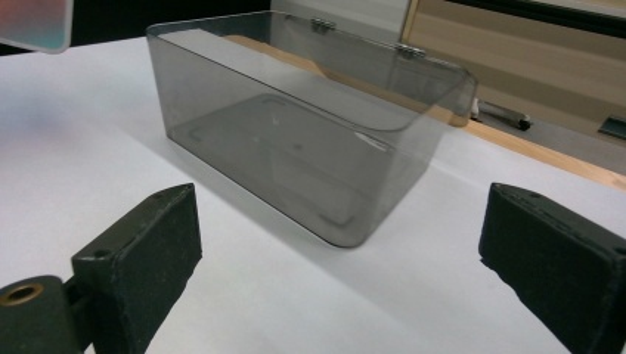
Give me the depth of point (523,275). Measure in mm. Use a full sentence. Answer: Looking through the camera, point (523,275) is about 80 millimetres away.
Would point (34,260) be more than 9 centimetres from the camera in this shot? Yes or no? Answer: Yes
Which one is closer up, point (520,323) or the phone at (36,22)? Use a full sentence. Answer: Of point (520,323) and the phone at (36,22), the camera is closer to point (520,323).
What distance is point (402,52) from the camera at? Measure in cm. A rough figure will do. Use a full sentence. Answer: From where the picture was taken, point (402,52) is about 30 centimetres away.
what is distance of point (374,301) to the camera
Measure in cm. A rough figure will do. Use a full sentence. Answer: Point (374,301) lies at roughly 20 centimetres from the camera.
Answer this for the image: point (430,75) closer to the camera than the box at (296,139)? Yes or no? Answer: No
